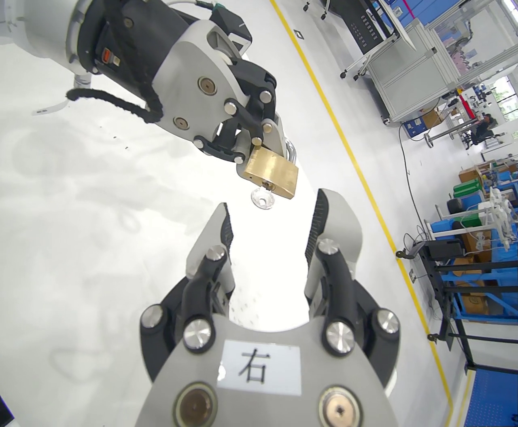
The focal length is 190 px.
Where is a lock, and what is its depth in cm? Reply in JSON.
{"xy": [272, 172], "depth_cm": 15.6}
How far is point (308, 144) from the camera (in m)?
1.663
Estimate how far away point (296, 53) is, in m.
1.963
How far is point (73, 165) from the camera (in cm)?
25.7
